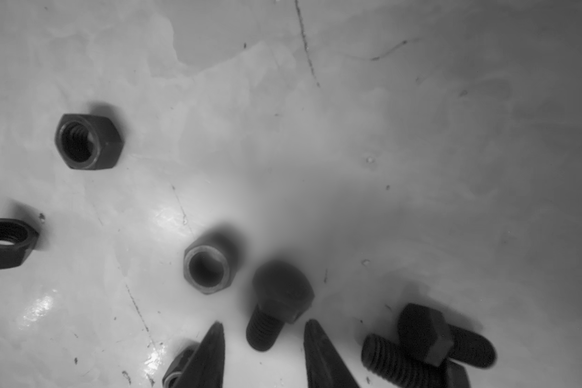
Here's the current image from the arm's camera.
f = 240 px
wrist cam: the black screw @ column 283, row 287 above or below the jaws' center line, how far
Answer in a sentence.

To bring the jaws onto the black screw @ column 283, row 287 vertically in the wrist view, the gripper should travel 0.02 m up.

